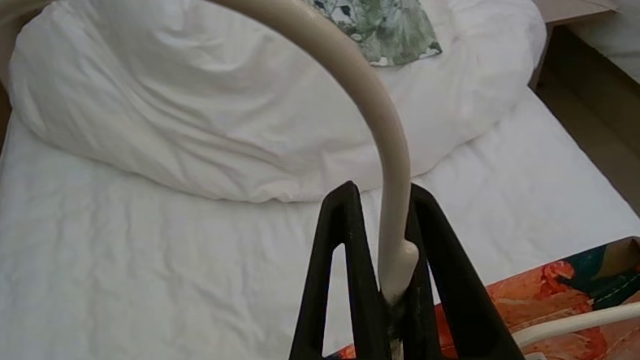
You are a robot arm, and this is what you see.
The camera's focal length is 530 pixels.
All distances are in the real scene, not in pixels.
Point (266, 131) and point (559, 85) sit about one hundred seventy-two centimetres from each other.
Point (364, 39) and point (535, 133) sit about forty-five centimetres from each other.
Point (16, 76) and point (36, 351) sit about sixty-one centimetres from each other.
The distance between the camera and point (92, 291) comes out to eighty-eight centimetres.
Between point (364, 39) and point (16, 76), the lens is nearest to point (364, 39).
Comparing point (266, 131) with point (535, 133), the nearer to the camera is point (266, 131).
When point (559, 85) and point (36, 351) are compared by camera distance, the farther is point (559, 85).
